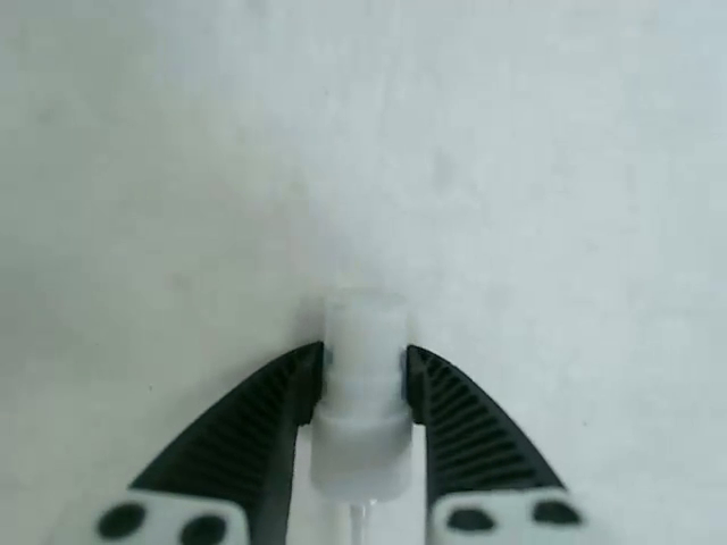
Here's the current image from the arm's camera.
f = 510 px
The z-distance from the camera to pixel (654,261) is 15.5 centimeters.
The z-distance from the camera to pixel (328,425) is 11.9 centimeters.
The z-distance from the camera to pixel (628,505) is 17.1 centimeters.
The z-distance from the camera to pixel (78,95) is 12.5 centimeters.
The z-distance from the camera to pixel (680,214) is 15.3 centimeters.
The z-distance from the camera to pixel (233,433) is 9.7 centimeters.
